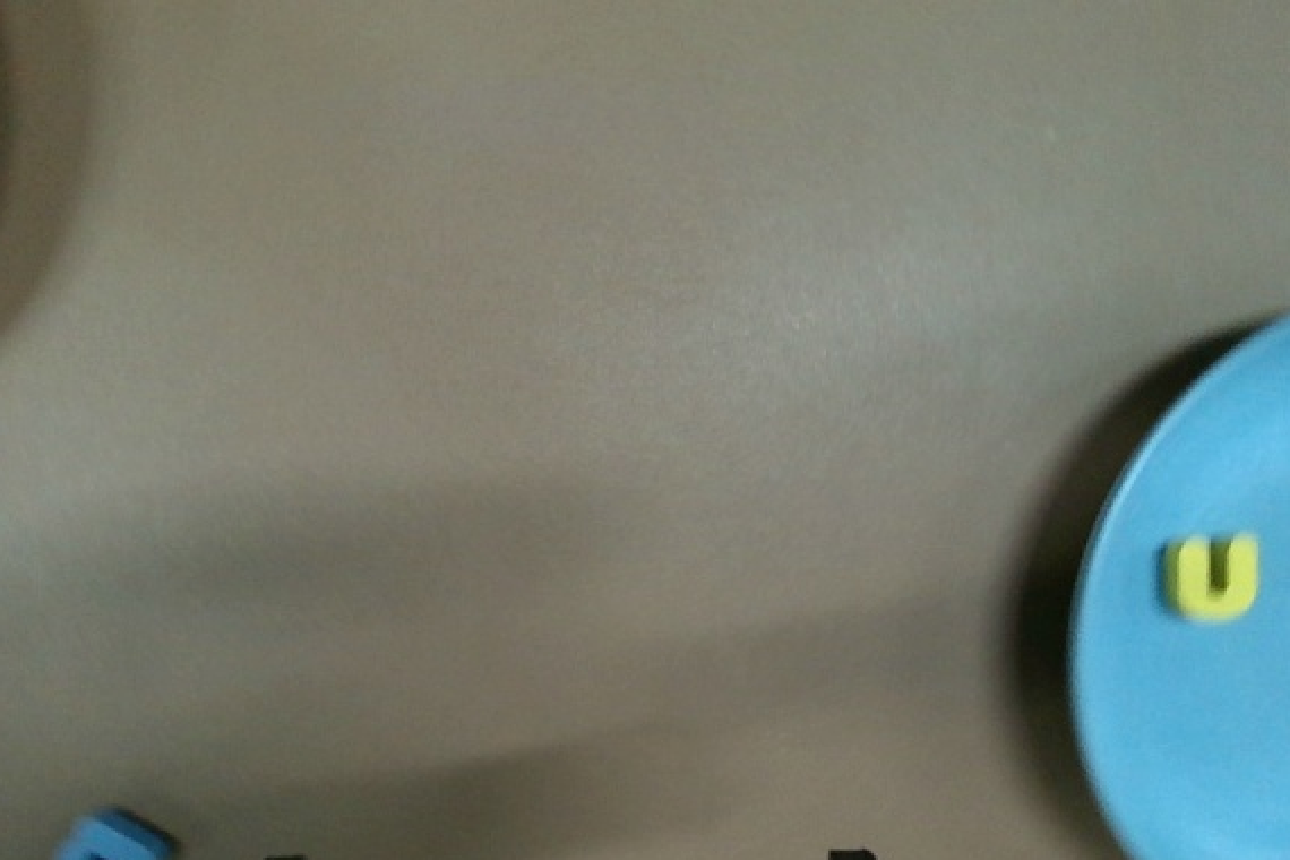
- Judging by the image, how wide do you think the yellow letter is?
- 2.6 centimeters
